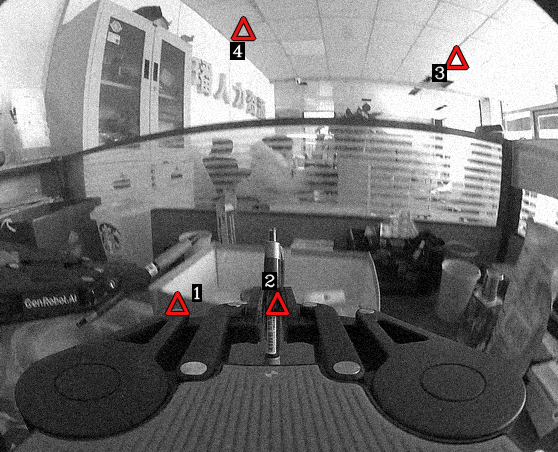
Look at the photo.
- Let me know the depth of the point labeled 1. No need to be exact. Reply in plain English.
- The camera sees the point labeled 1 at a depth of 0.3 meters.
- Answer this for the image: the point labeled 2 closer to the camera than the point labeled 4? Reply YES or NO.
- YES
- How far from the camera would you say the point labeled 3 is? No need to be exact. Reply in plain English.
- The estimated depth of the point labeled 3 from the camera is 2.3 meters.
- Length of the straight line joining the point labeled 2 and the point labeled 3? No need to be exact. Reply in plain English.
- The segment joining the point labeled 2 and the point labeled 3 has a length of 4.2 meters.
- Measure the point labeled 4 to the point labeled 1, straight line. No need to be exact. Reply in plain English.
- The point labeled 4 and the point labeled 1 sit about 3.2 meters from each other.
